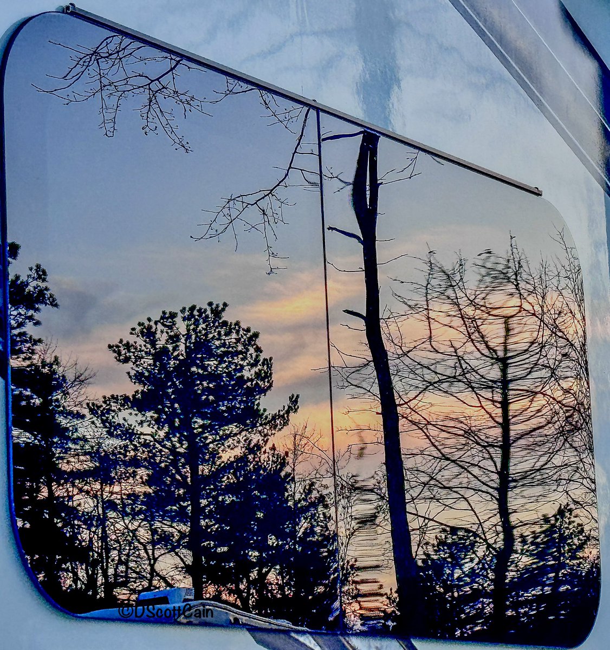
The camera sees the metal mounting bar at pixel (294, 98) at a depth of 128 centimeters.
